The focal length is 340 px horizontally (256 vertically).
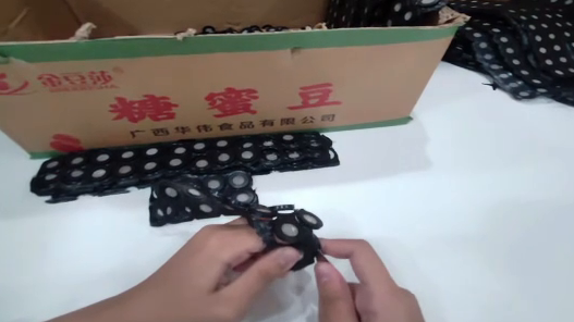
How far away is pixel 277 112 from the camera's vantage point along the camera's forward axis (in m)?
0.33

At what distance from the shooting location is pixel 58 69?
24.1 centimetres

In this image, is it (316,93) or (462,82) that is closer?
(316,93)

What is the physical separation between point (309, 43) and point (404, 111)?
176 mm

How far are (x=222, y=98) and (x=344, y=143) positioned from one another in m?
0.15

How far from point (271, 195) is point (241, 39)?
0.595ft

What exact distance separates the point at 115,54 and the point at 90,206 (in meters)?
0.18

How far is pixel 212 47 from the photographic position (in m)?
0.24

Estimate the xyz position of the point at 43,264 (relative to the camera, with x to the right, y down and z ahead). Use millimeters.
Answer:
(-182, 99, 281)

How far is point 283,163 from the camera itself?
34.3 centimetres

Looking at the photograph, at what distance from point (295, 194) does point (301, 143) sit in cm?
6.9

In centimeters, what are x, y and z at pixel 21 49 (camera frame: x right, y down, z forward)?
(-18.1, -10.0, 21.8)

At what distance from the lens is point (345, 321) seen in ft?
0.69

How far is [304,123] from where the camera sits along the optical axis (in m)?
0.35

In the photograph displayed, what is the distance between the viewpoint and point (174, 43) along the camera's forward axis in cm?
22.9

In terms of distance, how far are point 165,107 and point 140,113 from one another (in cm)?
2.5

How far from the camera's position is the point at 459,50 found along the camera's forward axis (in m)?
0.47

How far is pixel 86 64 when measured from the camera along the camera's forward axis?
0.782ft

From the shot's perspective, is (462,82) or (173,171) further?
(462,82)

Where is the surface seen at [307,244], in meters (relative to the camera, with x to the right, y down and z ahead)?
(0.013, 0.066, 0.230)
